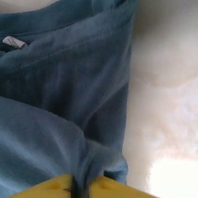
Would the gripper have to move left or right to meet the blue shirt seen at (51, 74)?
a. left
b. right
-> a
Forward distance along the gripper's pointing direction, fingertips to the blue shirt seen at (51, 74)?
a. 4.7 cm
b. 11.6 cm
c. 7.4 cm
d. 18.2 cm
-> c
